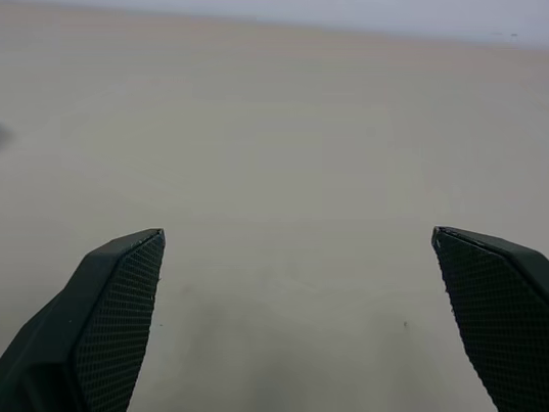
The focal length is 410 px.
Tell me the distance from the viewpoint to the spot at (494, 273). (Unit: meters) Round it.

Around 0.08 meters.

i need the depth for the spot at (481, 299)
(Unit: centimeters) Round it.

Estimated at 9 centimeters.

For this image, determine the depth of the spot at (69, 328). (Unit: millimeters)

Around 60 millimeters.

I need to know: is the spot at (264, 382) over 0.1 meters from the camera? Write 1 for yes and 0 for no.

1

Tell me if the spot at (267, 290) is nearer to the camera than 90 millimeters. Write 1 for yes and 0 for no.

0

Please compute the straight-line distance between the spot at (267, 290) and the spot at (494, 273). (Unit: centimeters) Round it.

About 10 centimeters.

